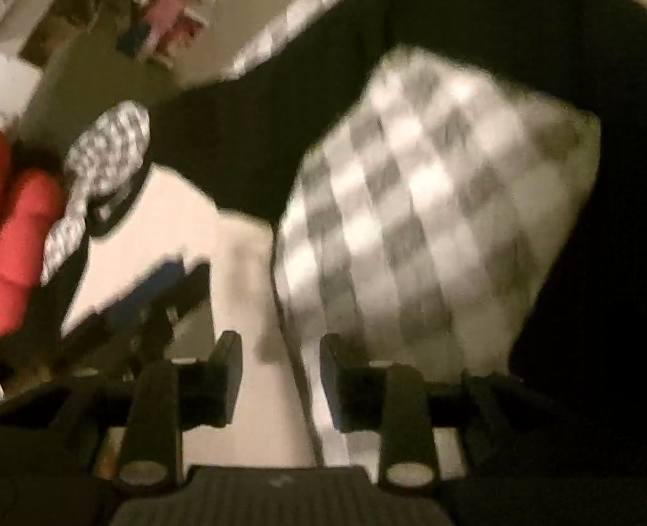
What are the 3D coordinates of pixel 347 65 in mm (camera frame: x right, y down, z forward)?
(14, -99, 215)

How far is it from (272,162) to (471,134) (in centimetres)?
10.7

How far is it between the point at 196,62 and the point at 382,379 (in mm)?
1766

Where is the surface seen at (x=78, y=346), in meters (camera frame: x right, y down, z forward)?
(-0.141, 0.051, 0.236)

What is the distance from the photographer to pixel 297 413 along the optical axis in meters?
0.18

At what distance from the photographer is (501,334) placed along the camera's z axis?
0.438ft

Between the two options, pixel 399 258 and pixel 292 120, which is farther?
pixel 292 120

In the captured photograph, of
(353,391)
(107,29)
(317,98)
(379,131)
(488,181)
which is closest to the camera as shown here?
(353,391)

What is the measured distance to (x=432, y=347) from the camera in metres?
0.15

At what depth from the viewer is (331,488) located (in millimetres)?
62

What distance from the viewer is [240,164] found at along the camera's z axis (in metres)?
0.25

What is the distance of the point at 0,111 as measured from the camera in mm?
1071

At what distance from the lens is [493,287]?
0.14 metres

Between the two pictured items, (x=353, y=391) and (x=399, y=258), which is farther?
(x=399, y=258)

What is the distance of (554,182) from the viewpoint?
0.14 m

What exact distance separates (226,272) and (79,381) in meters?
0.16

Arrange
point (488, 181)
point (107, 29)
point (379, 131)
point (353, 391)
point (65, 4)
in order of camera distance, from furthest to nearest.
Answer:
point (107, 29) > point (65, 4) > point (379, 131) > point (488, 181) > point (353, 391)

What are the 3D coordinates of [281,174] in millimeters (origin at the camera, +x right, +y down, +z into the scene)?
(-21, -45, 230)

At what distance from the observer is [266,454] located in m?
0.18

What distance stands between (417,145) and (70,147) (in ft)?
2.26

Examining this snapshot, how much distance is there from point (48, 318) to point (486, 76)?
0.47m

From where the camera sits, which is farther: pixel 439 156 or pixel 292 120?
pixel 292 120
